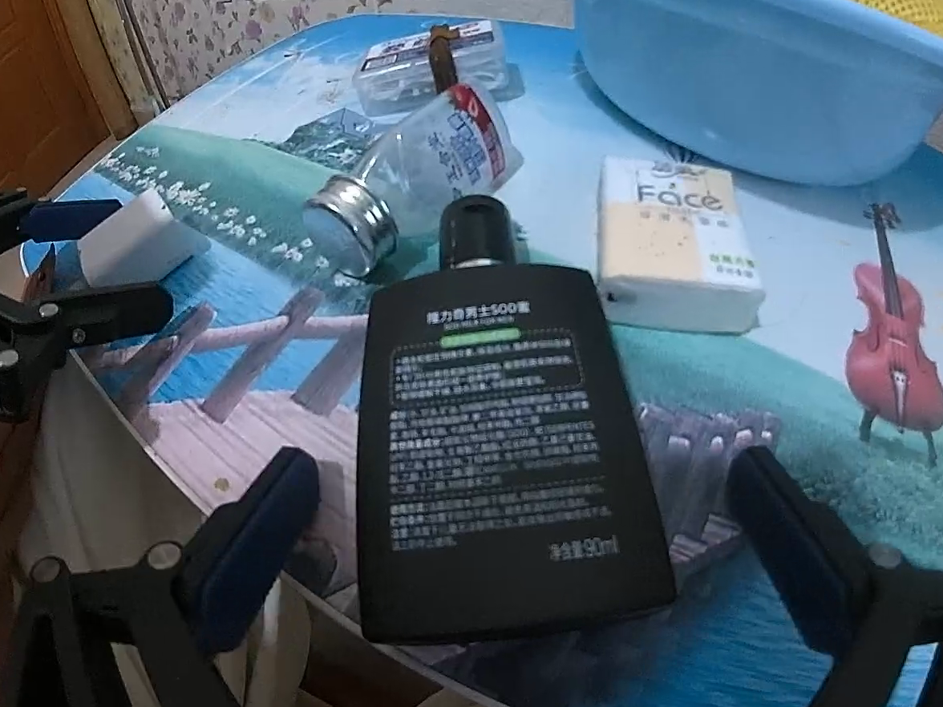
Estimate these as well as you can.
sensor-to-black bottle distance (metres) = 0.089
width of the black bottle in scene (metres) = 0.059
